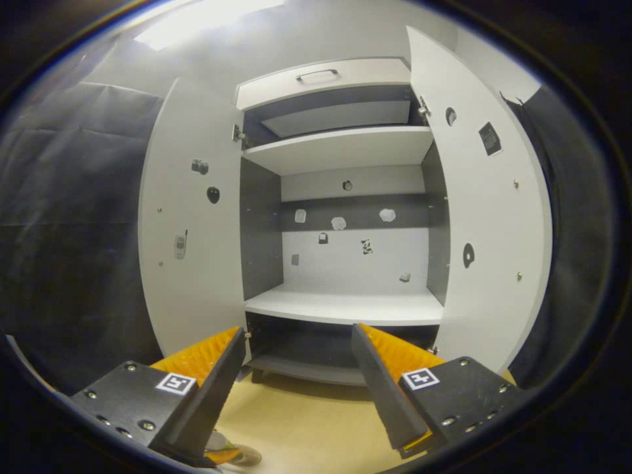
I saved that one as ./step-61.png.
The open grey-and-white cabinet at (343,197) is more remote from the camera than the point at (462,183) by 433 mm.
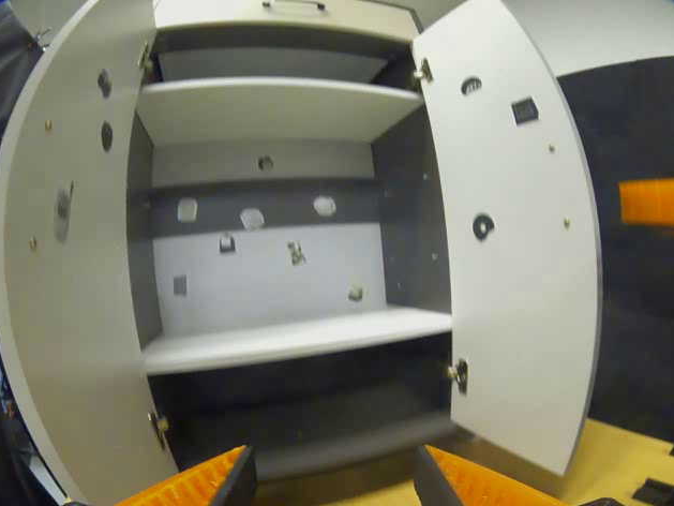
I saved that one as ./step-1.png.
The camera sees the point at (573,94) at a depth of 805 mm.
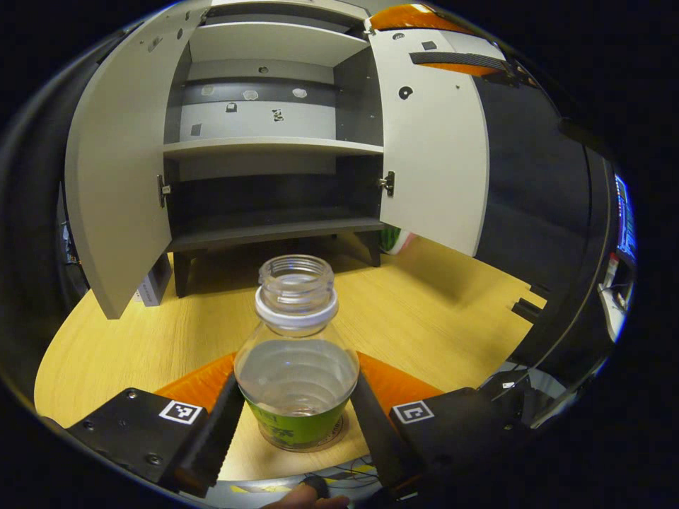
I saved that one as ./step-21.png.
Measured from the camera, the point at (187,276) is 385 mm away.
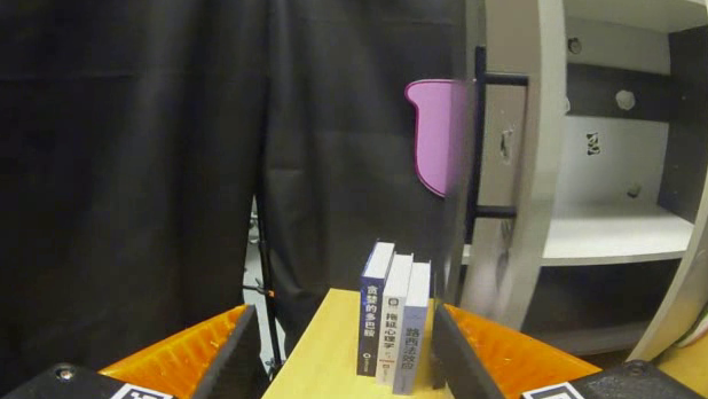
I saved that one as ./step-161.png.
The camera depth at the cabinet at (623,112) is 592 mm.
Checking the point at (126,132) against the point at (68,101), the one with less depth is the point at (68,101).
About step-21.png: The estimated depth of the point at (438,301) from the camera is 451 mm.
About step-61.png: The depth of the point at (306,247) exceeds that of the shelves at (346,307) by 230 mm.
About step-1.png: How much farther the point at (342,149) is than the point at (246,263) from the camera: 106 mm.
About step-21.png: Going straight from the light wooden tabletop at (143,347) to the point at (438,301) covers 574 mm.
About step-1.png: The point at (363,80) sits 752 mm from the camera.
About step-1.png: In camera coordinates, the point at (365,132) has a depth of 723 mm.
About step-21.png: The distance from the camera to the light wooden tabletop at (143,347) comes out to 231 mm.
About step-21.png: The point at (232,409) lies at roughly 79 mm from the camera.
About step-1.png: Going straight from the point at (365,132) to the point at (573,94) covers 767 mm.
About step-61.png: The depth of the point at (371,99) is 481 mm.
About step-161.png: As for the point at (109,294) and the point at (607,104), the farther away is the point at (607,104).
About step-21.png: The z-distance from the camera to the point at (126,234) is 155 mm.
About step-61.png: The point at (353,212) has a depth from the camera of 696 mm.
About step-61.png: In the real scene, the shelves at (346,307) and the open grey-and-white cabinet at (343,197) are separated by 404 mm, point to point.
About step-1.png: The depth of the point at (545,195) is 338 mm.
